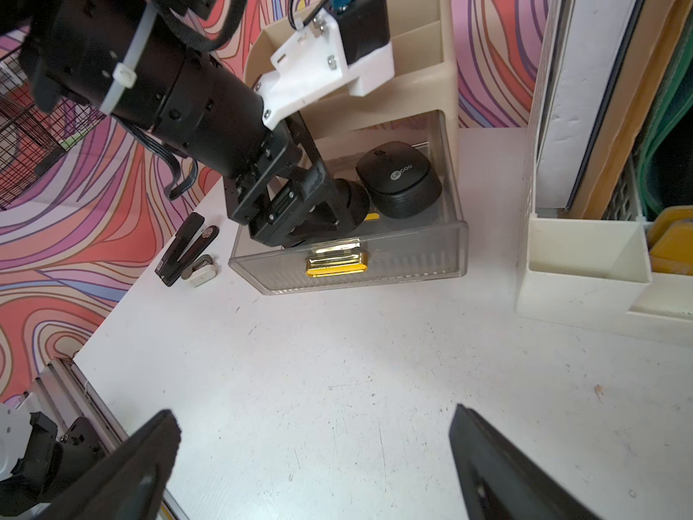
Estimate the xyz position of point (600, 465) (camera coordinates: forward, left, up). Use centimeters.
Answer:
(28.5, -22.5, -17.1)

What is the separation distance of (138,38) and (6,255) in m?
0.629

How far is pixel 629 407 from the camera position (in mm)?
302

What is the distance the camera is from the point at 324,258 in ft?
0.776

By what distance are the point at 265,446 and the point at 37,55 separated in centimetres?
39.7

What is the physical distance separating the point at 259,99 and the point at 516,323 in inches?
14.13

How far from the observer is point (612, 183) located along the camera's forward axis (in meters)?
0.296

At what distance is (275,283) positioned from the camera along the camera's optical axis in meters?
0.271

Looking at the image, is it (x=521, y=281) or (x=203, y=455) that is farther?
(x=203, y=455)

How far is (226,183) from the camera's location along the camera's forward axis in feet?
0.710

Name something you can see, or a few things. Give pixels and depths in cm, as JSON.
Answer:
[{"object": "small grey staple remover", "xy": [201, 269], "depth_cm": 55.8}, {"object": "black stapler", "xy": [179, 252], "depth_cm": 59.7}, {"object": "drawer", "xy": [411, 265], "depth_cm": 24.2}]

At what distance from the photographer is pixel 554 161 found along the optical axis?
1.211 ft

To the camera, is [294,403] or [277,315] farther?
[277,315]

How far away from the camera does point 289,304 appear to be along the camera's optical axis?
475 mm

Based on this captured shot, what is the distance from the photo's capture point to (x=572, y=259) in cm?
36.2

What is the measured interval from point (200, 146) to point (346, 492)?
1.137 ft

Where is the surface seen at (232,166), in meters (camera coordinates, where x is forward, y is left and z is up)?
(0.198, 0.081, 0.062)
